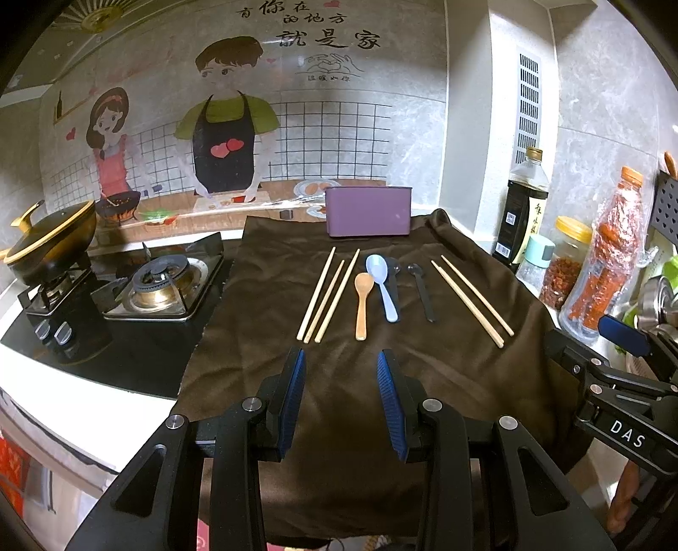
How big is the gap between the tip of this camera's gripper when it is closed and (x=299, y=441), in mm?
125

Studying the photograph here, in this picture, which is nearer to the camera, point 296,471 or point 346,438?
point 296,471

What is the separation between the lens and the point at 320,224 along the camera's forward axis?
610mm

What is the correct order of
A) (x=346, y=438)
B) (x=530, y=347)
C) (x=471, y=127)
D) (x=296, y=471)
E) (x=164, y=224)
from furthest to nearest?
(x=164, y=224), (x=471, y=127), (x=530, y=347), (x=346, y=438), (x=296, y=471)

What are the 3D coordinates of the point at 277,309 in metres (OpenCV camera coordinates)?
(-0.086, 0.032, 0.354)

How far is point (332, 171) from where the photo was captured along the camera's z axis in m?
0.582

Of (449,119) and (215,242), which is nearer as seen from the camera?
(215,242)

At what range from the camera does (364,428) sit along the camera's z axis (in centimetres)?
20.9

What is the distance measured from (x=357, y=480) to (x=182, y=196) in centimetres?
70.5

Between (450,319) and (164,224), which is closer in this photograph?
(450,319)

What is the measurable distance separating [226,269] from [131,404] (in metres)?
0.296

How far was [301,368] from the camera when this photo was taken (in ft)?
0.354

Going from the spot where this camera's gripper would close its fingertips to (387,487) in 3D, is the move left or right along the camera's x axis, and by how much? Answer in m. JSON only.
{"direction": "right", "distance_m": 0.038}

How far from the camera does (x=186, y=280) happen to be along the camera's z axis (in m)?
0.390

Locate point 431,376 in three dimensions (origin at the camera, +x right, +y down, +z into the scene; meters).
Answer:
(0.099, 0.098, 0.259)

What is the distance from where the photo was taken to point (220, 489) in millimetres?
42

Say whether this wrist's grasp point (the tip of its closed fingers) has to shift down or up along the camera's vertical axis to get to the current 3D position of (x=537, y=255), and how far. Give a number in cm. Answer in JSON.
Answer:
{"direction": "up", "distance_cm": 8.5}

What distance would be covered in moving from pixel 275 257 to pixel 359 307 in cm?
19.3

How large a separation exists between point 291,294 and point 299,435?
223 millimetres

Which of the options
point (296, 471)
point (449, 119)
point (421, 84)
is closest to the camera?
point (296, 471)

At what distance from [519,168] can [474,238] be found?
7.02 inches

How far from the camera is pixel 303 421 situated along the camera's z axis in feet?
0.701

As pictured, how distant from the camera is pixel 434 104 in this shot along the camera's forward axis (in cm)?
49.4

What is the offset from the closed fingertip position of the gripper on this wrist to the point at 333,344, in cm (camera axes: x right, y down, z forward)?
(-0.7, 3.4, 17.1)

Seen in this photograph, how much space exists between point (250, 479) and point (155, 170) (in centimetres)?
74.9

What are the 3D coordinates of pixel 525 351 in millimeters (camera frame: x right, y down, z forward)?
(245, 86, 272)

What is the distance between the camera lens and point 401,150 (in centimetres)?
56.3
